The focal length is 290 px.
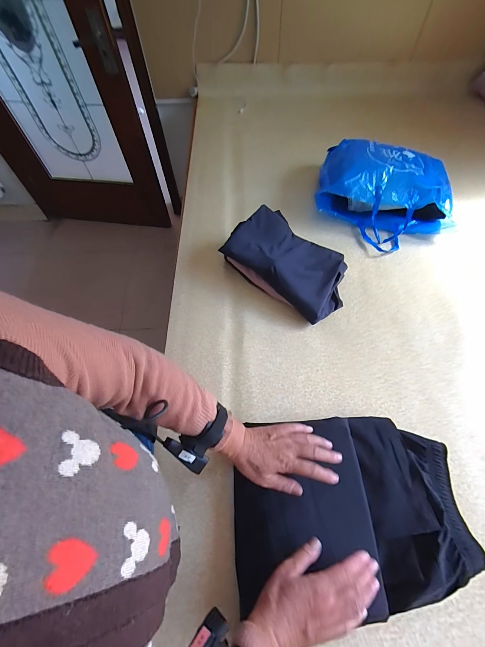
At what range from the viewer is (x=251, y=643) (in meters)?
0.332

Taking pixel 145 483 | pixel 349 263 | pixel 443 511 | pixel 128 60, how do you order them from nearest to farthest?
pixel 145 483, pixel 443 511, pixel 349 263, pixel 128 60

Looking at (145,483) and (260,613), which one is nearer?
(145,483)

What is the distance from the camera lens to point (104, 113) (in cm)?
133.1

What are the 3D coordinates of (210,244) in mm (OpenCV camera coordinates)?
(-97, -238, 868)

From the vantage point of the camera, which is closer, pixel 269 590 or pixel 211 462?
pixel 269 590

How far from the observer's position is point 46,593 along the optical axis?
0.473 feet

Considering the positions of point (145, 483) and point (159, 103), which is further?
point (159, 103)

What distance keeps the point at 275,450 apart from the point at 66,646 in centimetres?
36.0

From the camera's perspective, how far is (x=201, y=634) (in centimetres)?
34.7

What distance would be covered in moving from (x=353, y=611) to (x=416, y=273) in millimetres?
785

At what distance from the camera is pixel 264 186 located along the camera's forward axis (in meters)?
1.003

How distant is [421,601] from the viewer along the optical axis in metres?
0.438

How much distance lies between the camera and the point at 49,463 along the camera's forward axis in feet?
0.552

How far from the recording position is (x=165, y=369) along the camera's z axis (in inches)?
15.48

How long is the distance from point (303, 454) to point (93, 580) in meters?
0.367

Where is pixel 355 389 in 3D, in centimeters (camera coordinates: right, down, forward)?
(25.8, 15.1, 65.6)

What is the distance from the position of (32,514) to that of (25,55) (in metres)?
1.889

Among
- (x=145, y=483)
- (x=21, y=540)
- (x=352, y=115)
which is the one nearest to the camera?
(x=21, y=540)

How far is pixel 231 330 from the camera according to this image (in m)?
0.727

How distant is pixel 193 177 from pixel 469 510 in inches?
52.28

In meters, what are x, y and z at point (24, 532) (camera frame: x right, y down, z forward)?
(-0.109, 0.105, 0.144)

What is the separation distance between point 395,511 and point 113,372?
52.3 cm
